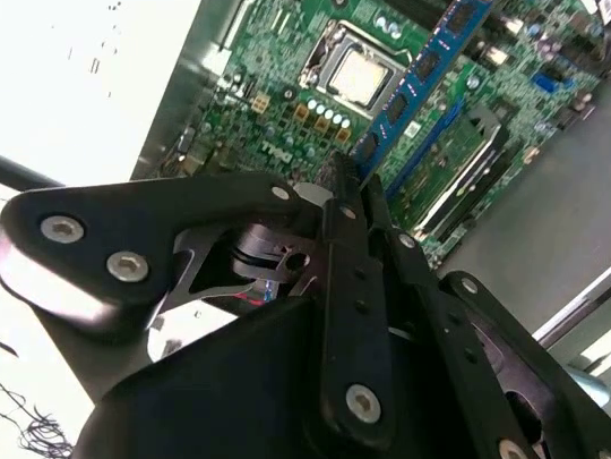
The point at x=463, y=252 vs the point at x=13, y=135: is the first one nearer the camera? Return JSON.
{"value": false}

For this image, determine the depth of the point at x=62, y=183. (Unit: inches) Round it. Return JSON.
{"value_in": 9}

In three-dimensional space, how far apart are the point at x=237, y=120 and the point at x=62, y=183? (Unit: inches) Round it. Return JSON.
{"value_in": 6}

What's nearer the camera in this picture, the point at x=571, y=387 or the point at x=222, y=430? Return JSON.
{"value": "point at x=222, y=430"}

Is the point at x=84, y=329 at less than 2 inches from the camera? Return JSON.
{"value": false}

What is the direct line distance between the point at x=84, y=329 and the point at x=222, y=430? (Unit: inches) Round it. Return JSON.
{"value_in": 1}

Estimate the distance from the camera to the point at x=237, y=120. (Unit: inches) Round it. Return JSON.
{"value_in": 14}

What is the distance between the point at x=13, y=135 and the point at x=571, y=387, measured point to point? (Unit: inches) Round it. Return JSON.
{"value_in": 9}

